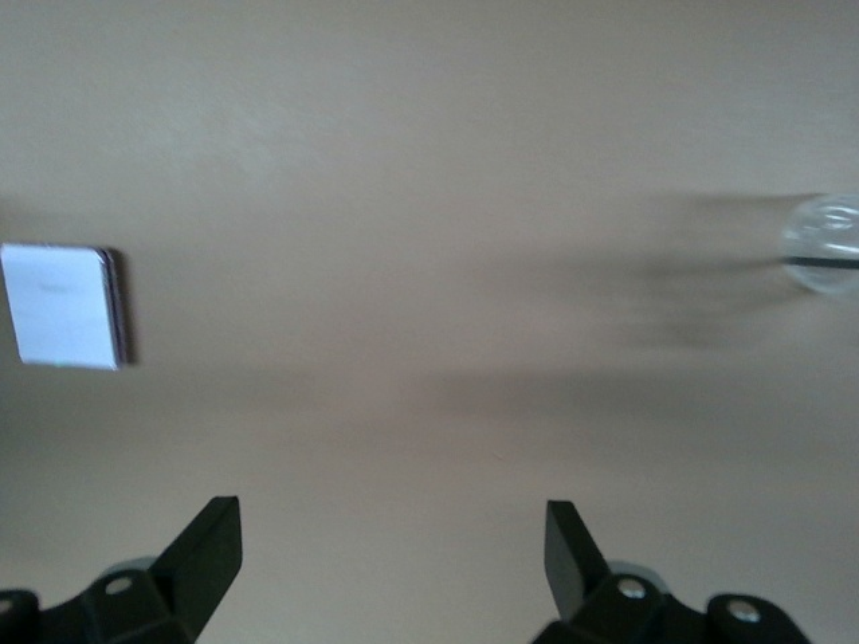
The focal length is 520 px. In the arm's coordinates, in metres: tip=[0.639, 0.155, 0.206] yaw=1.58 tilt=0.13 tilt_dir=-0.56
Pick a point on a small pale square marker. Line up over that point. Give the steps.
Small pale square marker: at (61, 287)
Where the gripper would land: (435, 343)
Offset right in the image ~ -0.256 m
Offset up in the image ~ 0.042 m
Image right, in the arm's axes = (cos(yaw), sin(yaw)) = (cos(1.58), sin(1.58)) = (-0.009, 1.000)
Image up, in the arm's axes = (-sin(yaw), cos(yaw)) = (-1.000, -0.009)
Move = offset right * image right + offset up * image up = -0.256 * (-0.009, 1.000) + 0.042 * (-1.000, -0.009) = (-0.040, -0.256) m
New position = tip + move = (0.639, 0.155) + (-0.040, -0.256) = (0.599, -0.101) m
Length of the move = sqrt((-0.040)**2 + (-0.256)**2) = 0.259 m
Lined up before the move (within 0.02 m)? 0.259 >= 0.02, so no
